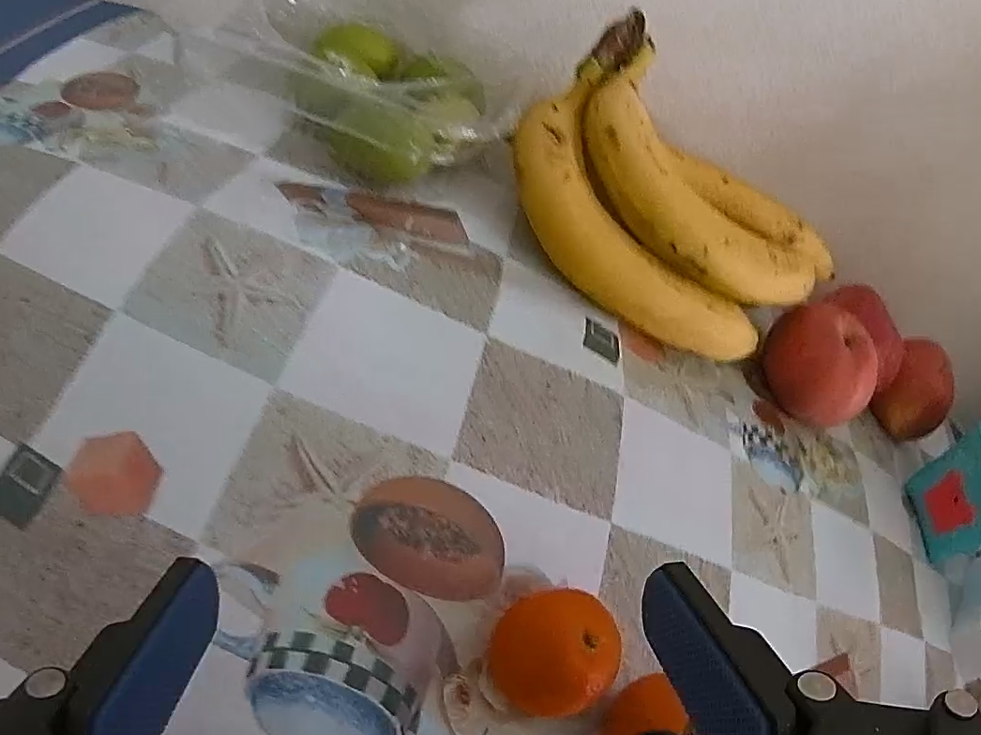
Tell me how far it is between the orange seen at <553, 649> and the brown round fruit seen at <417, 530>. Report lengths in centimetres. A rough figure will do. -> Approximately 6 centimetres.
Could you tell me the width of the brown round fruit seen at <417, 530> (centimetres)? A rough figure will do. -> I'd estimate 5 centimetres.
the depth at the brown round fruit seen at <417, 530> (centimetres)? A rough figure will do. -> Roughly 19 centimetres.
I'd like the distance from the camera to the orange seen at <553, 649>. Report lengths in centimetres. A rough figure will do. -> The depth is 15 centimetres.
